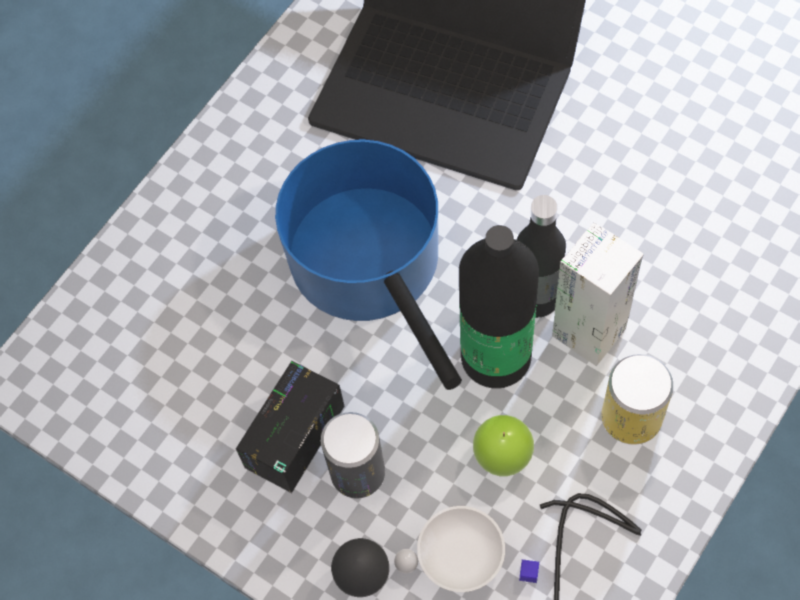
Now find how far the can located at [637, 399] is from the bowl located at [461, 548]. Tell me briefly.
Somewhere around 0.27 m.
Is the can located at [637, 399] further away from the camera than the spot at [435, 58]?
No
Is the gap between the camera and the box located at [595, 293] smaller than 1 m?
No
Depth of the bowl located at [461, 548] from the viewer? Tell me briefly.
I'd estimate 1.63 m.
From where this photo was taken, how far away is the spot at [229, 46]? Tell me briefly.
I'd say 2.70 m.
